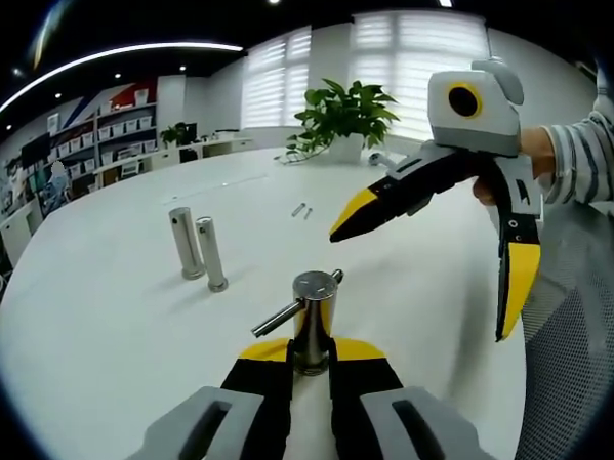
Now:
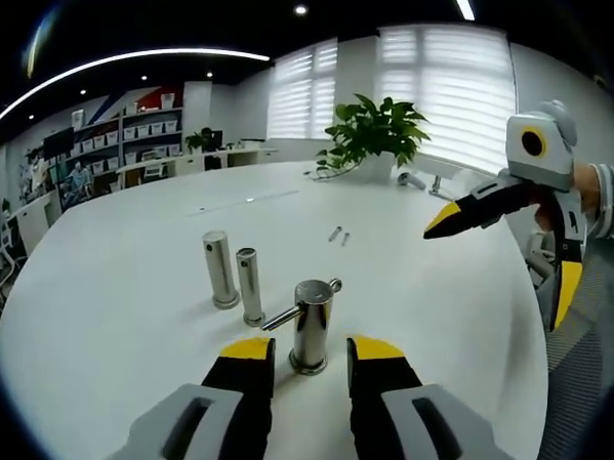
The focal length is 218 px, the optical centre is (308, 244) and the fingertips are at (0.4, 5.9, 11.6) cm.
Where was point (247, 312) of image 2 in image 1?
[211, 279]
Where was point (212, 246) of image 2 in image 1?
[177, 219]
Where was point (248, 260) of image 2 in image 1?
[205, 226]
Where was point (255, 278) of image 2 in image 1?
[213, 242]
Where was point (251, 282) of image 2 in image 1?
[210, 247]
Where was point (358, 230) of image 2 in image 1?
[322, 206]
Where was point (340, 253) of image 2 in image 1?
[303, 227]
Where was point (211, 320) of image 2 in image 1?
[180, 289]
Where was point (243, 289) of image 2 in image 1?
[204, 255]
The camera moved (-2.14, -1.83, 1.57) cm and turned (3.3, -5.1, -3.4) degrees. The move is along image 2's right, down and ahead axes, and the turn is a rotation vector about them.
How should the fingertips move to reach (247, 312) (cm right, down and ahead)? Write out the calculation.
Match in image 1: (211, 279)
Lens distortion: too large to triangulate
Estimated depth ≈ 15.8 cm
Right of the camera ≈ -4.7 cm
Down from the camera ≈ 5.3 cm
Offset = (right, down, depth) − fingertips = (-4.7, 5.3, 15.8) − (0.4, 5.9, 11.6) = (-5.1, -0.6, 4.2) cm
Between the fingers? no
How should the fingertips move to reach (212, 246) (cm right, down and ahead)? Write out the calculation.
Match in image 1: (177, 219)
Lens distortion: too large to triangulate
Estimated depth ≈ 14.9 cm
Right of the camera ≈ -7.0 cm
Down from the camera ≈ 0.2 cm
Offset = (right, down, depth) − fingertips = (-7.0, 0.2, 14.9) − (0.4, 5.9, 11.6) = (-7.4, -5.7, 3.3) cm
Between the fingers? no
